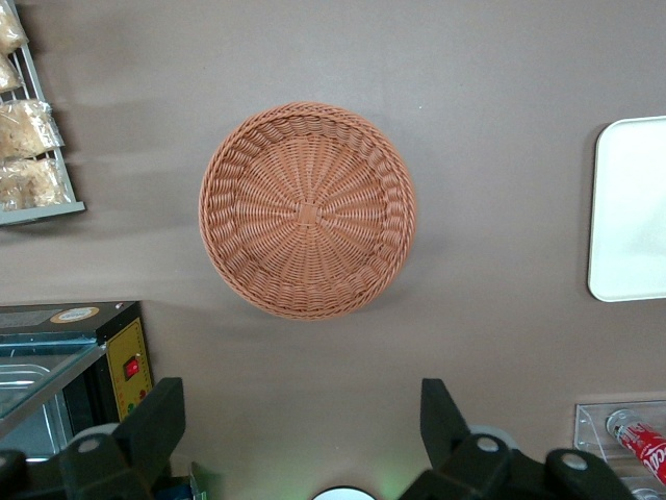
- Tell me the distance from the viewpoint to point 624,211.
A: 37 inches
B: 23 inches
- B: 23 inches
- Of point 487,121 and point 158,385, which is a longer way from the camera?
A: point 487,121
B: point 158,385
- A: point 487,121
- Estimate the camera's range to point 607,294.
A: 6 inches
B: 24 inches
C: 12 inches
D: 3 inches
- B: 24 inches
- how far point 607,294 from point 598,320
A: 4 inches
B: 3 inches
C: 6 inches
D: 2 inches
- D: 2 inches
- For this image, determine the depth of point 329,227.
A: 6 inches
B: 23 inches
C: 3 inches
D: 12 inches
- B: 23 inches
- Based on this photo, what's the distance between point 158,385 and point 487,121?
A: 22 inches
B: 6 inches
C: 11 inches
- A: 22 inches
